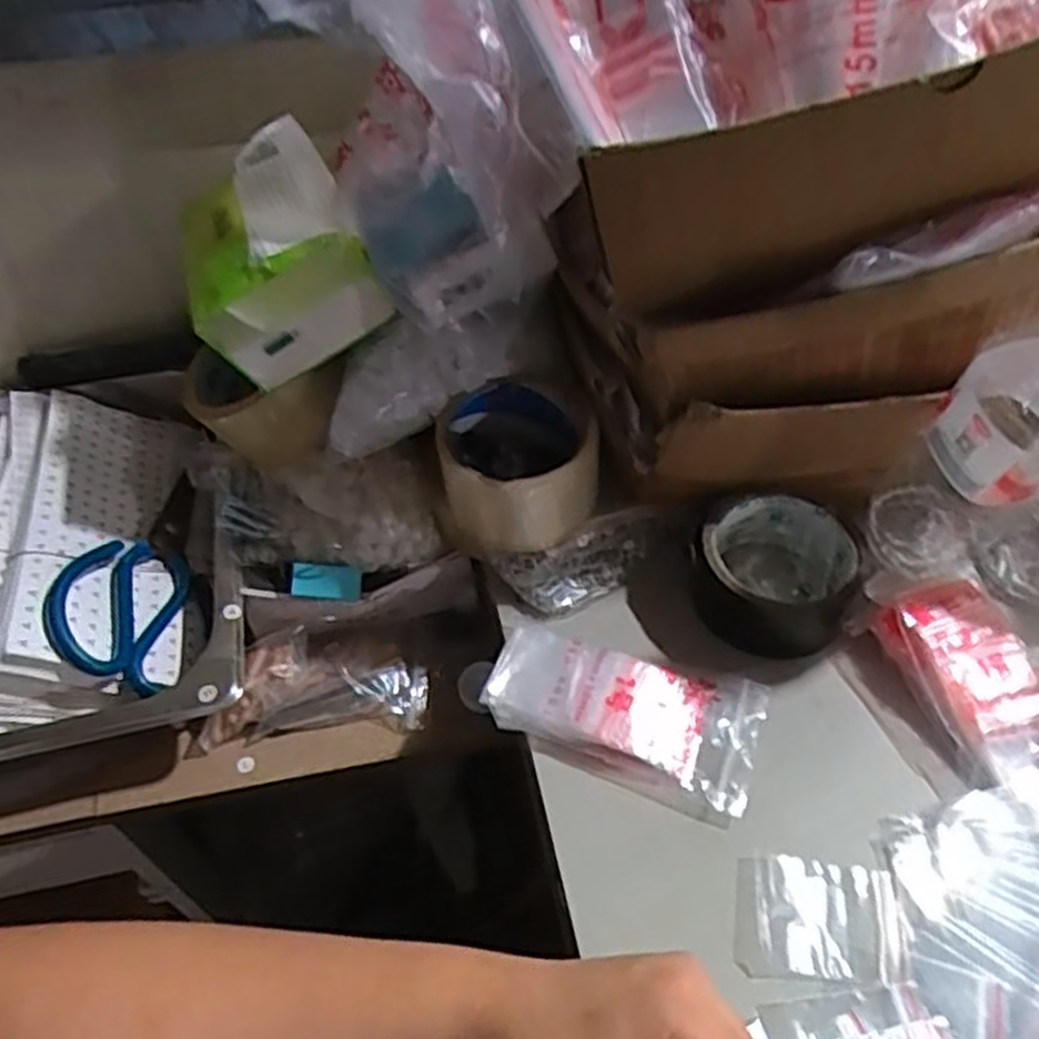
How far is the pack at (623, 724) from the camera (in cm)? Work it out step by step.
Edges: (483, 686), (752, 761)
Physical span ≈ 14.6 cm
Span in the image = √((752 − 483)² + (761 − 686)²) = 279 px
Focal length ≈ 820 px
Depth = focal length × physical span ÷ span in the image = 820 × 14.6 ÷ 279 = 42.9 cm
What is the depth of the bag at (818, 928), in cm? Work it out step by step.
Edges: (734, 922), (900, 922)
Physical span ≈ 7.3 cm
Span in the image = 900 − 734 = 166 px
Depth = focal length × physical span ÷ span in the image = 820 × 7.3 ÷ 166 = 36.1 cm
